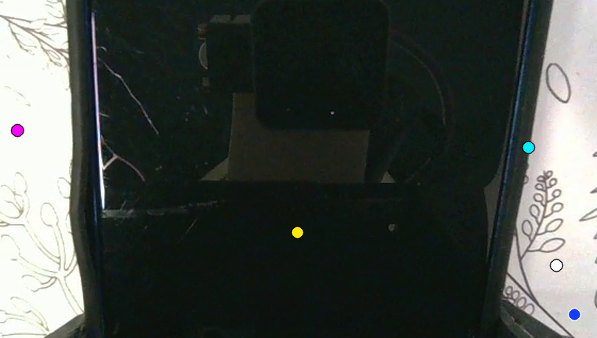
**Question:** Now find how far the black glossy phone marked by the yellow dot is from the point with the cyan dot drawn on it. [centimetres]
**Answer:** 4

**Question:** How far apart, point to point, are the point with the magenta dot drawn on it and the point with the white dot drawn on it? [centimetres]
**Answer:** 10

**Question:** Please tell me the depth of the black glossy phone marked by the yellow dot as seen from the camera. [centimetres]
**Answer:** 8

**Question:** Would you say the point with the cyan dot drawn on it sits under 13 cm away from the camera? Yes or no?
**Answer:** Yes

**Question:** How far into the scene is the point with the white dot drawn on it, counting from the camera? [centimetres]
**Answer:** 9

